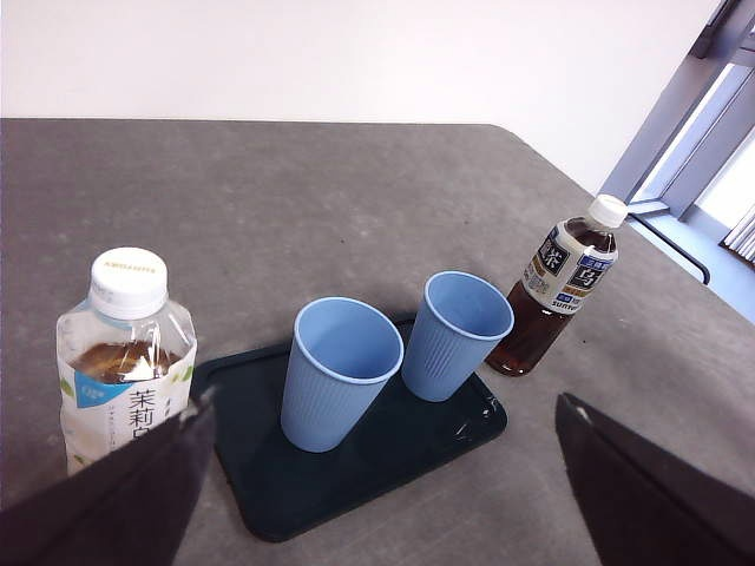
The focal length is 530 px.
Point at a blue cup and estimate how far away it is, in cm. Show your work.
Location: (465, 315)
Edges: (404, 377), (489, 283)
Span in the image = √((489 − 404)² + (377 − 283)²) = 127 px
Physical span ≈ 12.1 cm
Distance from the camera = focal length × physical span / span in the image = 530 × 12.1 / 127 = 50.5 cm
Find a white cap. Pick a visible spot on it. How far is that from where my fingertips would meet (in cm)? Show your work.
Where the fingertips would meet: at (390, 412), depth ≈ 12.3 cm
White cap: at (130, 276), depth ≈ 23.3 cm
Forward = object depth − fingertip depth = 23.3 − 12.3 = 11.0 cm
Right of the fingertips ≈ -11.2 cm
Down from the fingertips ≈ -3.3 cm
Distance = √(forward² + right² + down²) = √(11.0² + (-11.2)² + (-3.3)²) = 16.0 cm
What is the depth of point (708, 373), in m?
0.718
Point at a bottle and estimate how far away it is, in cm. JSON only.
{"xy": [578, 252], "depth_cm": 47.8}
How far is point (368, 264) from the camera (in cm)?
65.1
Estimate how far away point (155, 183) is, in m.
0.629
